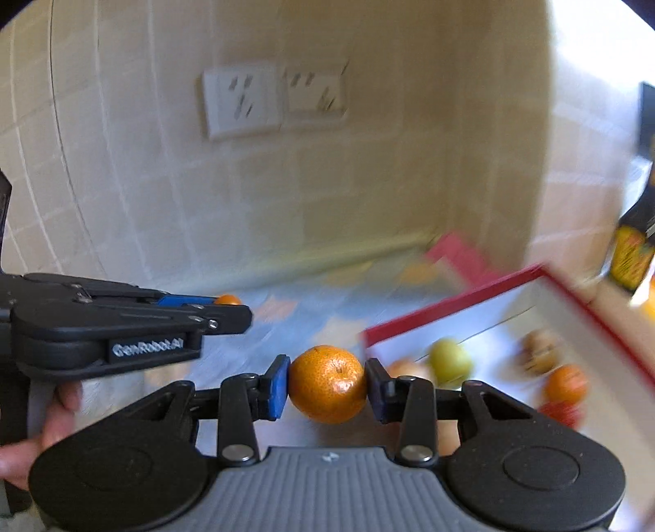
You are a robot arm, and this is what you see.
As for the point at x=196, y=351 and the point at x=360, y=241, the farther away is the point at x=360, y=241.
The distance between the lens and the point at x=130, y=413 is 2.6 inches.
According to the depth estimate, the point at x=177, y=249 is 15.0 inches from the camera.
